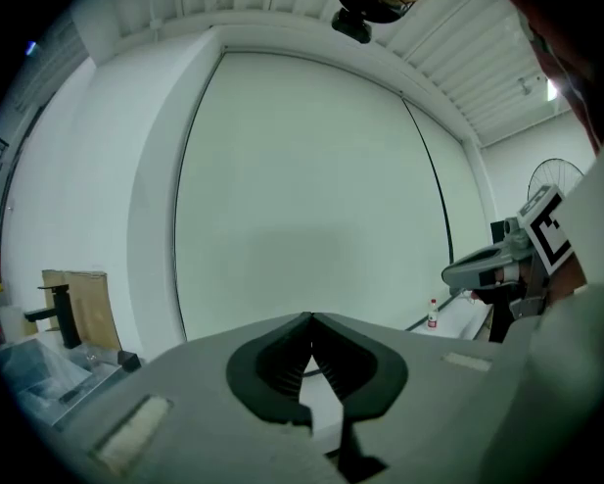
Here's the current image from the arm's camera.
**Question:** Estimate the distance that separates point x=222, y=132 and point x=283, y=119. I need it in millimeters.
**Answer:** 299 mm

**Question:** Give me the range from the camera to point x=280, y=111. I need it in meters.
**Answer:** 0.610 m

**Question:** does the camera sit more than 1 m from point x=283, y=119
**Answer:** no

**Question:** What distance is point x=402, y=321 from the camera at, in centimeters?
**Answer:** 66.6 cm

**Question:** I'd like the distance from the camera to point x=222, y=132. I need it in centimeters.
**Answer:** 52.8 cm

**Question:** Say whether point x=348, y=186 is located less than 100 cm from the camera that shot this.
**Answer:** yes

